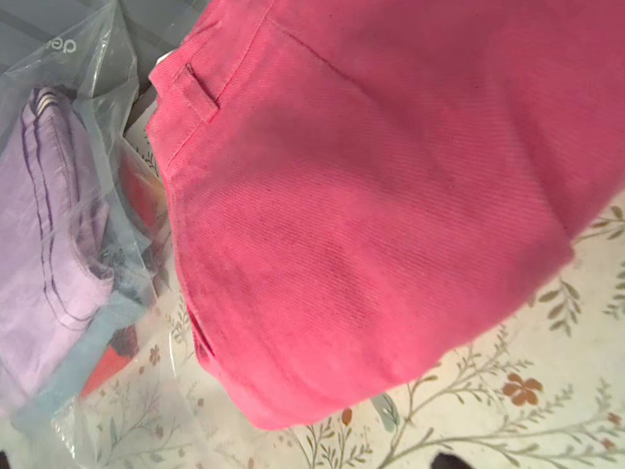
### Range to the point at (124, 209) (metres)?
About 0.336 metres.

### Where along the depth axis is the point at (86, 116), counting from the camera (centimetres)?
About 36.7 centimetres.

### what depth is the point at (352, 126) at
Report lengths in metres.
About 0.189 metres.

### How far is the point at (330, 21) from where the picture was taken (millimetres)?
About 209 millimetres.

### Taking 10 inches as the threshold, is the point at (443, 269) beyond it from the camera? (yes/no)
No.

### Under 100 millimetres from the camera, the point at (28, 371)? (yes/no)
No.

